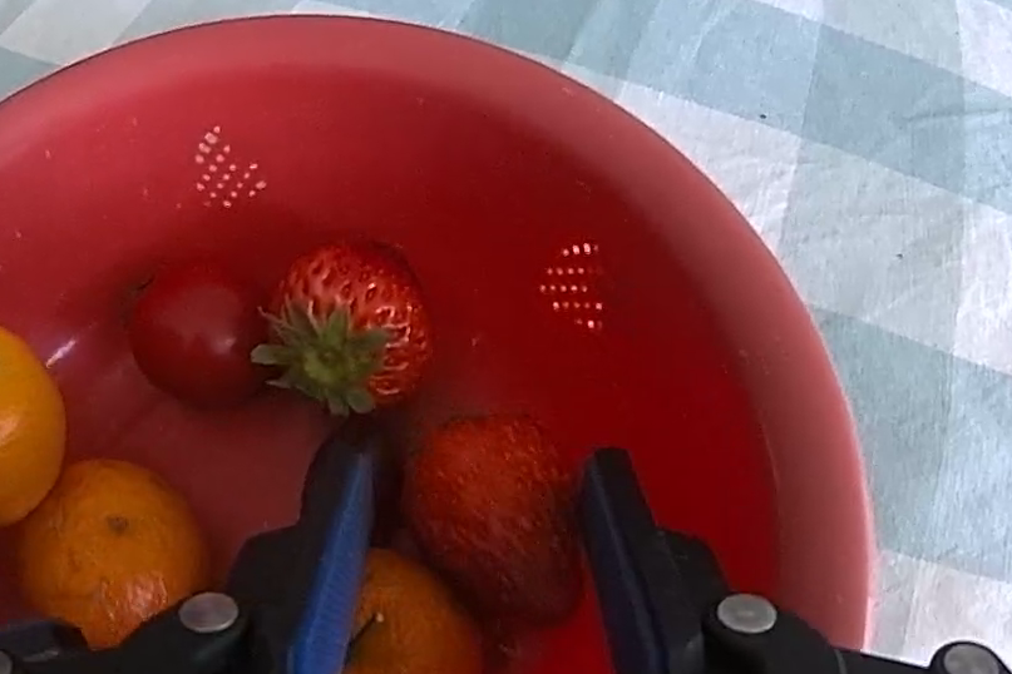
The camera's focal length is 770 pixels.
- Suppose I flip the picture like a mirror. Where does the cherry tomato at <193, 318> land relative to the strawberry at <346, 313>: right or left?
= right
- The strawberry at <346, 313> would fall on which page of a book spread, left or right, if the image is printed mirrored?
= right
